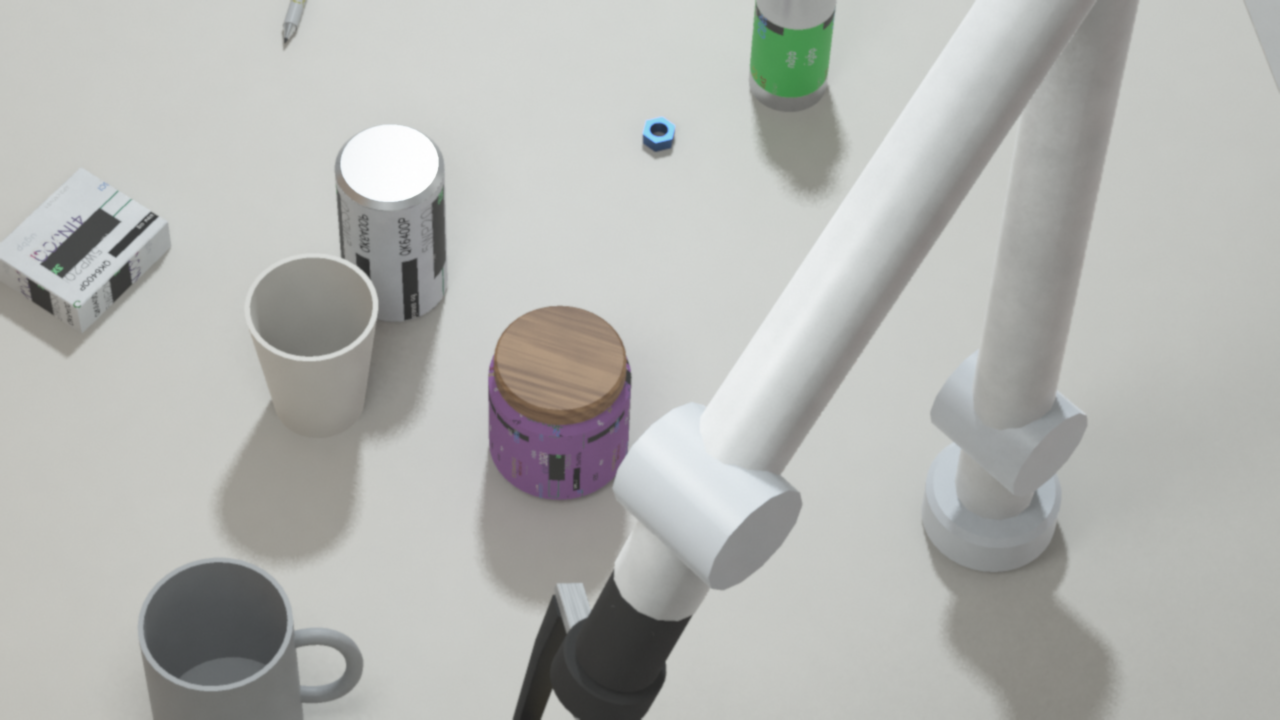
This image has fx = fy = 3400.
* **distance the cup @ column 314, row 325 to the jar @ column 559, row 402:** 0.2 m
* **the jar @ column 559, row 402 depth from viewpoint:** 2.0 m
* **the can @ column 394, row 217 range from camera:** 2.0 m
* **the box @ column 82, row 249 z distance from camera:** 2.1 m
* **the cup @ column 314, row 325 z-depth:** 2.1 m
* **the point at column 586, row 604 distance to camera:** 1.8 m
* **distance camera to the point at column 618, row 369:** 2.0 m
